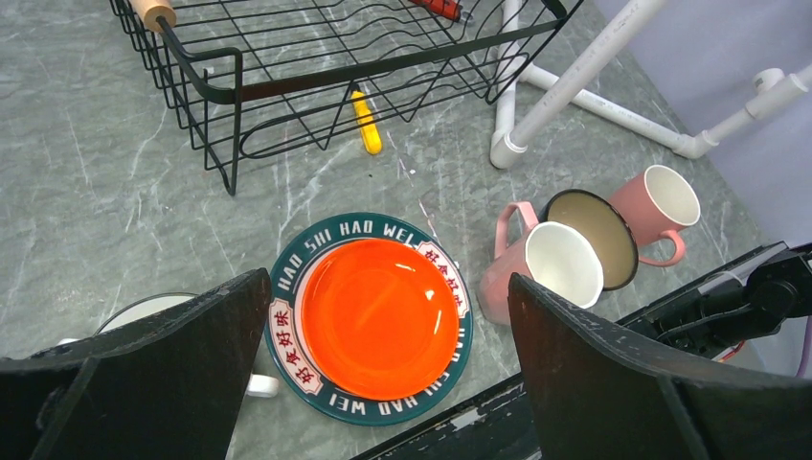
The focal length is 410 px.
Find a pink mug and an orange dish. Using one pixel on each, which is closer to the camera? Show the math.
Pink mug: at (655, 201), depth ≈ 50.9 cm
Orange dish: at (379, 307), depth ≈ 40.1 cm
Comparison: 40.1 < 50.9
Closer to the camera: orange dish
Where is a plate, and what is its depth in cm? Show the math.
Position in the image: (342, 229)
Edges: (359, 423), (380, 215)
Span in the image = √((380 − 359)² + (423 − 215)²) = 209 px
Actual span ≈ 19.8 cm
Depth = focal length × actual span ÷ span in the image = 410 × 19.8 ÷ 209 = 38.8 cm
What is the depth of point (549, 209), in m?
0.456
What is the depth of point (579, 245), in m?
0.388
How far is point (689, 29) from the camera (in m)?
0.737
